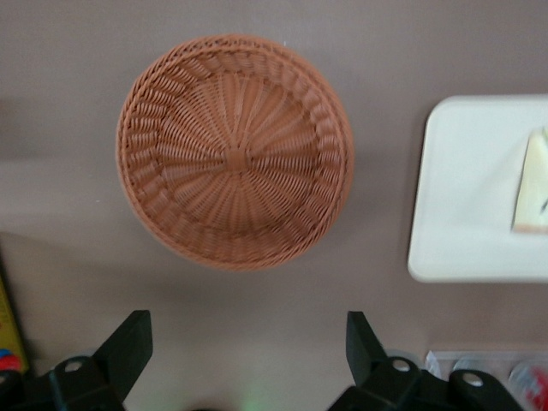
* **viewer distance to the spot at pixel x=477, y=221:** 49 cm
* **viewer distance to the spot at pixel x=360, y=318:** 14 cm
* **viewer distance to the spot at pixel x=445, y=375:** 58 cm
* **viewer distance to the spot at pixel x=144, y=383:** 60 cm
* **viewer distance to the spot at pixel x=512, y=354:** 57 cm
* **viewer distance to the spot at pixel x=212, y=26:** 41 cm
